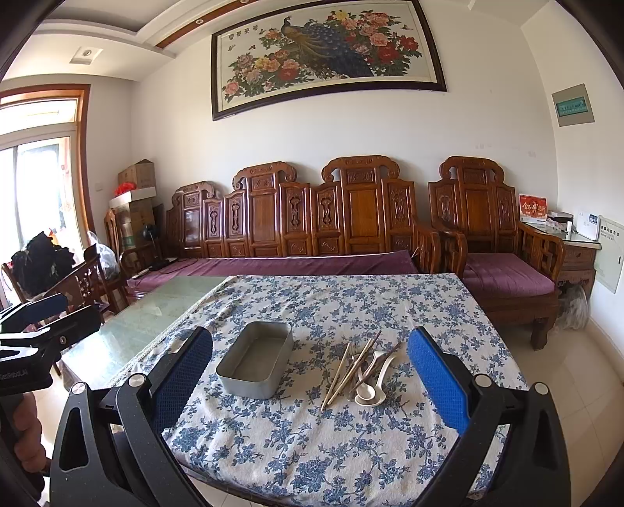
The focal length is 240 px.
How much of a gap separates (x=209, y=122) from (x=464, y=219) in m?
2.109

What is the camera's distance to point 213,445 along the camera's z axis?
0.304 m

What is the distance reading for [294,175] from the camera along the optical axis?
161.6cm

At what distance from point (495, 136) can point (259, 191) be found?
182.7 cm

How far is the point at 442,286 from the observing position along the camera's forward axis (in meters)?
0.778

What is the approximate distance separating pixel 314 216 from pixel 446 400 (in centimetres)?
159.2

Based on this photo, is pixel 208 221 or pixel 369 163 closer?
pixel 369 163

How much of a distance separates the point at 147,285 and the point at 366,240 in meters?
1.575

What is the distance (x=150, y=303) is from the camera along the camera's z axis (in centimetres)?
87.0

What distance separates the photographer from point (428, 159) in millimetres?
1383

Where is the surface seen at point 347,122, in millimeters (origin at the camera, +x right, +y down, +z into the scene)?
(252, -970, 1443)

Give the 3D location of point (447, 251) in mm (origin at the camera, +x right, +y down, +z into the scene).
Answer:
(678, -57, 1054)

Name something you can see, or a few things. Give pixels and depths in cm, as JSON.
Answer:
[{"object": "blue-flowered white tablecloth", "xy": [312, 440], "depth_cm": 32.1}, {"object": "grey rectangular metal tin", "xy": [256, 360], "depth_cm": 53.3}]

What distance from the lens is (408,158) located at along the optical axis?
1.422 meters

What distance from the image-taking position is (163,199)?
200.5 cm

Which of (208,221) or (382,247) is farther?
(208,221)

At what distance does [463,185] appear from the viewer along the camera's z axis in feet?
4.302
